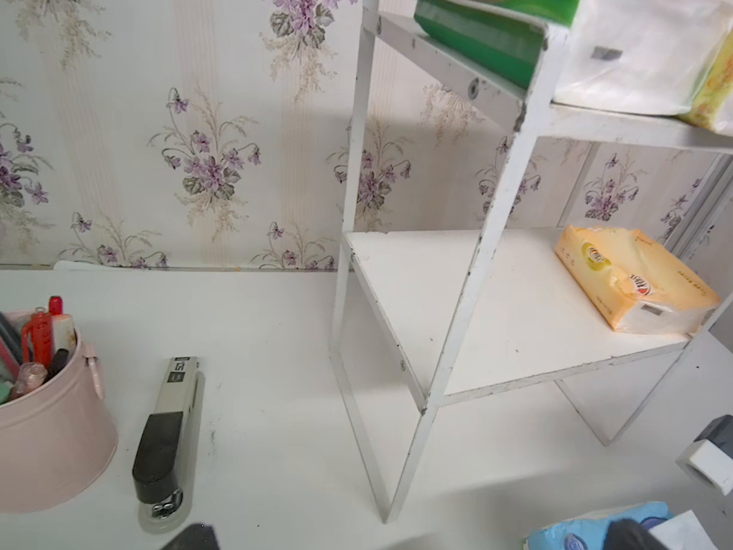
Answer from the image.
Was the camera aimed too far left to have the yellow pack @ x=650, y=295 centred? Yes.
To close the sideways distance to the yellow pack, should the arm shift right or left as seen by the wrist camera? Right.
